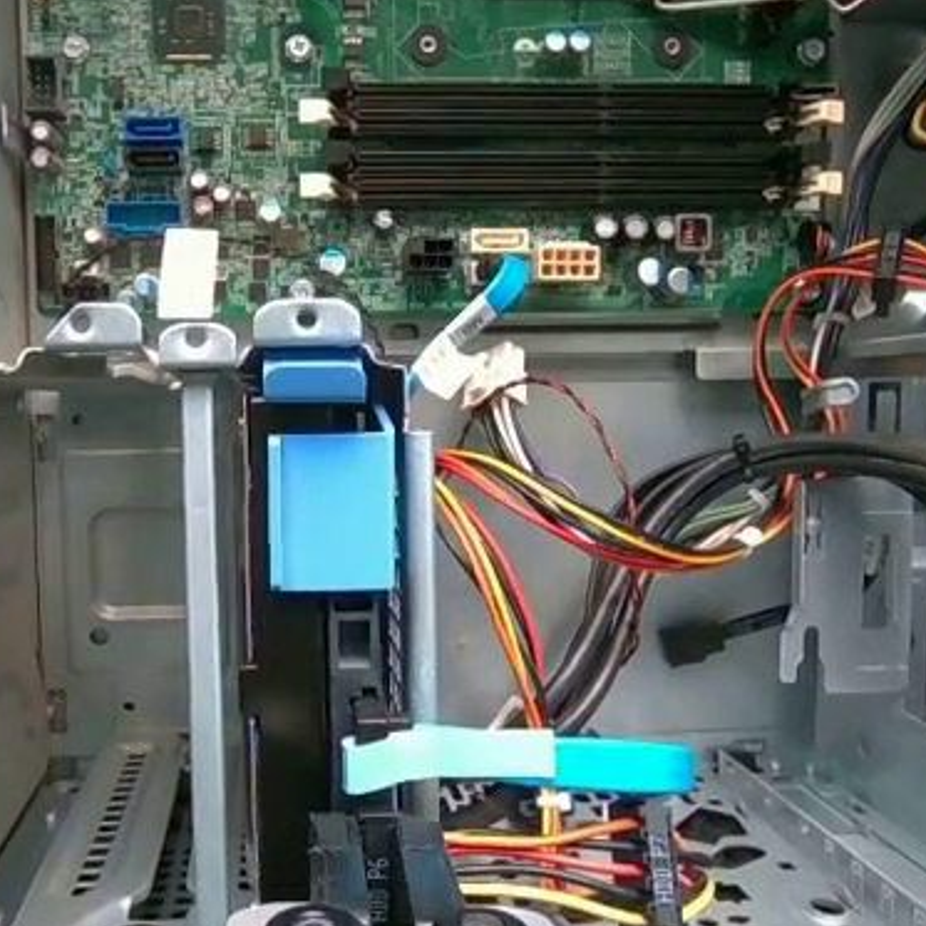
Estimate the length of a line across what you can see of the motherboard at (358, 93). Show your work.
True size ≈ 23.5 cm
Edge pixels: (28, 93), (827, 93)
Size in the image = 827 − 28 = 799 px
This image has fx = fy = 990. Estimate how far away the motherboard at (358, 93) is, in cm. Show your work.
Distance from the camera = focal length × true size ÷ size in the image = 990 × 23.5 ÷ 799 = 29.1 cm
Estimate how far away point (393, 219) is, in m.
0.294
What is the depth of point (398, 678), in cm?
17.3
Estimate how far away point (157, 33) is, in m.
0.288
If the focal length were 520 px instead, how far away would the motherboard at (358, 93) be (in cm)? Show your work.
Distance from the camera = focal length × true size ÷ size in the image = 520 × 23.5 ÷ 799 = 15.3 cm
